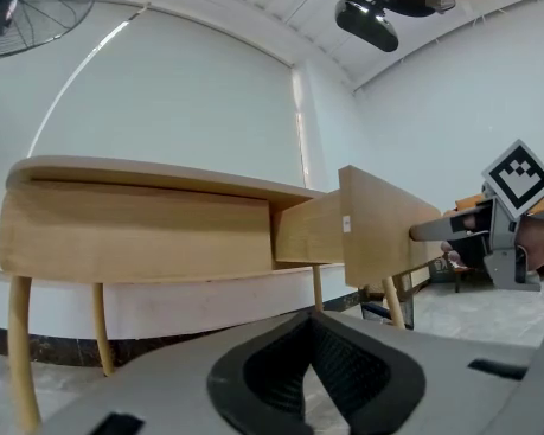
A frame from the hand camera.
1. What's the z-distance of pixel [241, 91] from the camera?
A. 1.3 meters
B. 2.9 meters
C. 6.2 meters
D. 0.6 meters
A
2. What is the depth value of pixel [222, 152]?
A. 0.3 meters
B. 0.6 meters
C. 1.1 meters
C
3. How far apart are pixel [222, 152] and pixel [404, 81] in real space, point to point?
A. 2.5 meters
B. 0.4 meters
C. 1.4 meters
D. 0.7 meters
A
